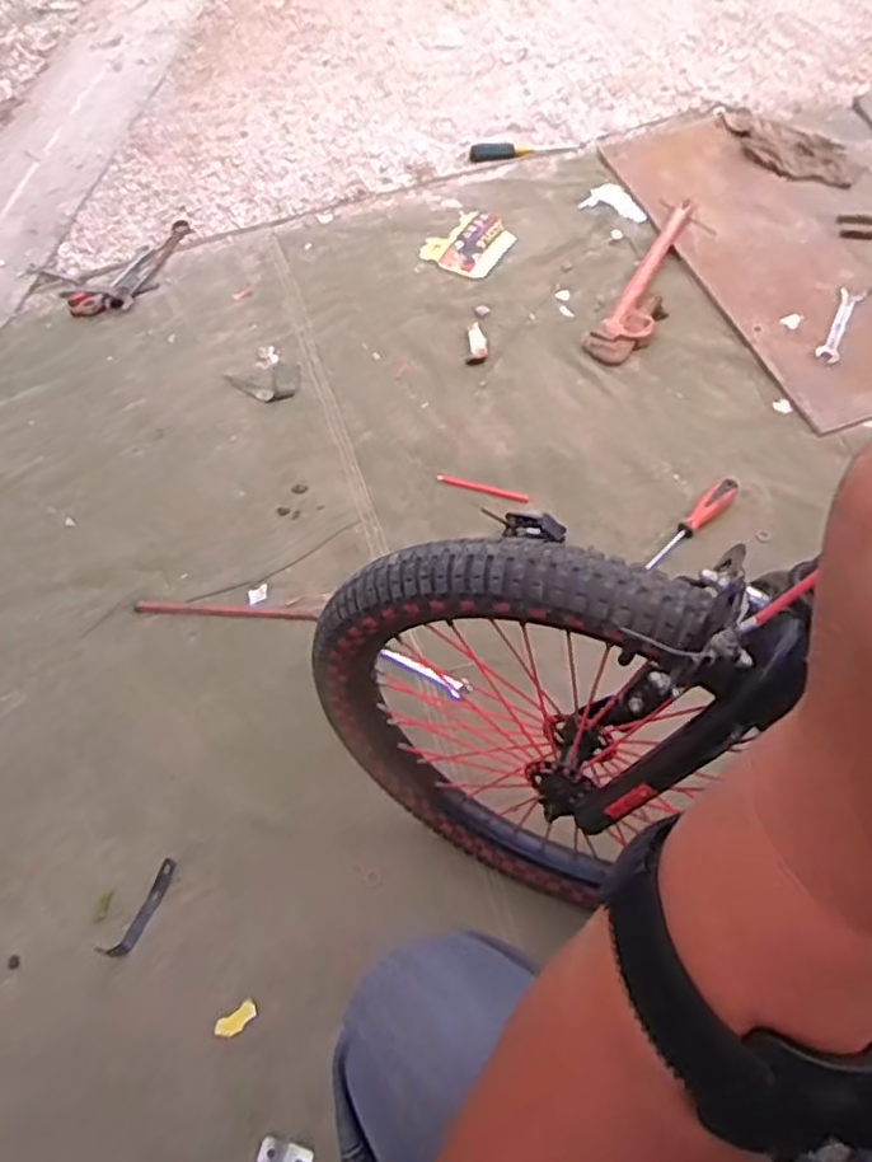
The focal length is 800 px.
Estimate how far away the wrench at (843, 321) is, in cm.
134.0
